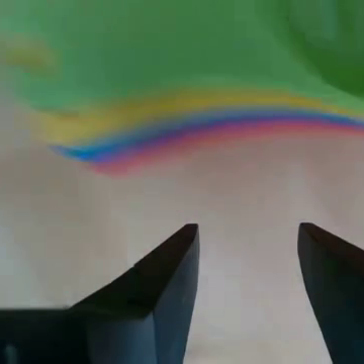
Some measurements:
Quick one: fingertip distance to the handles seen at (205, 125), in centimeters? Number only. 5
